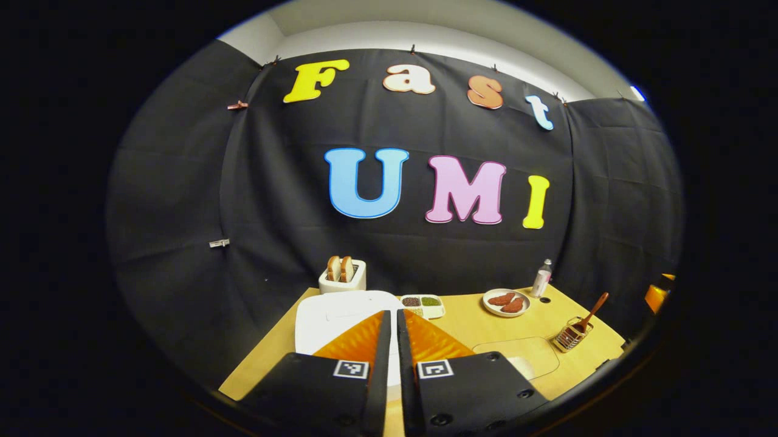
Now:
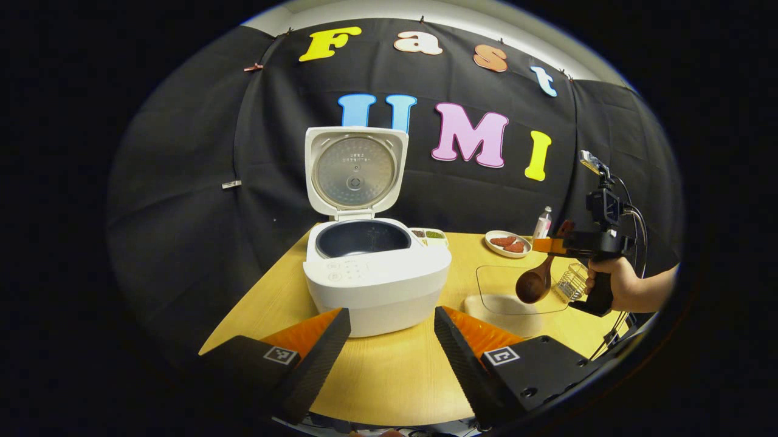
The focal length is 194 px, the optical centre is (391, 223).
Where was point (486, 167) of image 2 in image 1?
[483, 224]
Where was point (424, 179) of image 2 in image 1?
[418, 244]
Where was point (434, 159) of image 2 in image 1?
[428, 222]
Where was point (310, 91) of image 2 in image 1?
[295, 142]
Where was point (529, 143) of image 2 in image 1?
[527, 191]
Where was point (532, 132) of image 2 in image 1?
[530, 177]
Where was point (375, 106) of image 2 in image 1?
[365, 163]
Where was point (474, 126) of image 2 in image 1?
[470, 180]
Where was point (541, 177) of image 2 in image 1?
[539, 225]
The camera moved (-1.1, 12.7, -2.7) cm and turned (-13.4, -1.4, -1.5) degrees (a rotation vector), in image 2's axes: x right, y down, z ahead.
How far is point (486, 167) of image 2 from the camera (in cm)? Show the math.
In image 1: (483, 224)
Lens distortion: too large to triangulate
Depth ≈ 77.9 cm
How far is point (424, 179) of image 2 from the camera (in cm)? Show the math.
In image 1: (418, 244)
Lens distortion: too large to triangulate
Depth ≈ 80.6 cm
